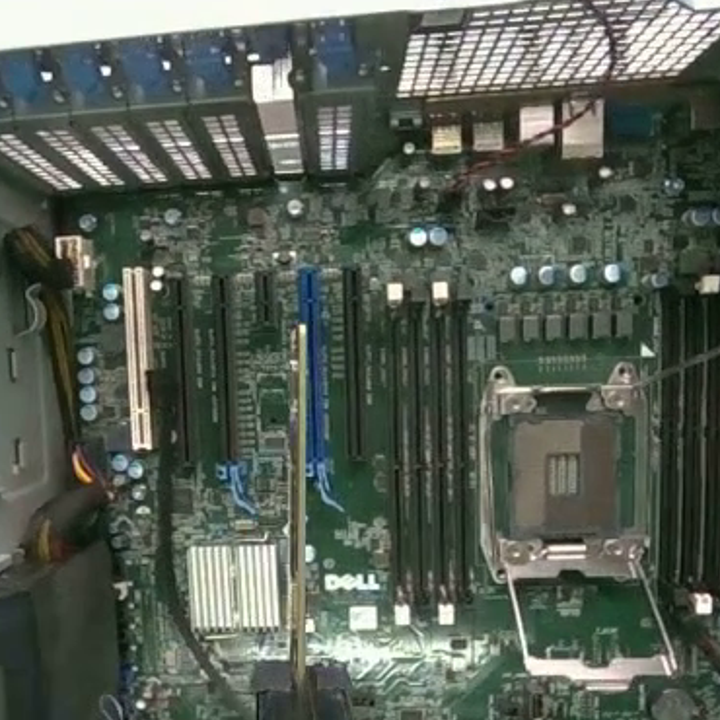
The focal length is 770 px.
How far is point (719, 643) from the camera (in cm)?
36.0
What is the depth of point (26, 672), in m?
0.270
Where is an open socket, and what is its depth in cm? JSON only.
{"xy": [569, 466], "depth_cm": 35.7}
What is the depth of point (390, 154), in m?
0.353
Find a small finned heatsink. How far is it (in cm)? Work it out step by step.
Position in the image: (234, 584)
Edge pixels: (231, 542), (236, 631)
Span in pixels = √((236 − 231)² + (631 − 542)²) = 89 px
Real span ≈ 4.4 cm
Depth = focal length × real span ÷ span in pixels = 770 × 4.4 ÷ 89 = 38.1 cm
